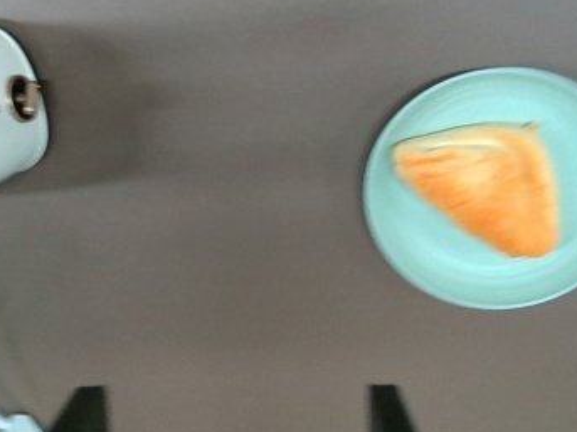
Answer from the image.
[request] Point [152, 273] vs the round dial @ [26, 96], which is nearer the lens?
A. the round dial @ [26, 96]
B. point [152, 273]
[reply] A.
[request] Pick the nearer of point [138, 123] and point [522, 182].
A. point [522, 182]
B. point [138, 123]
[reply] A.
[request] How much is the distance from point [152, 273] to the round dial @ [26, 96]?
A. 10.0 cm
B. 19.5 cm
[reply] B.
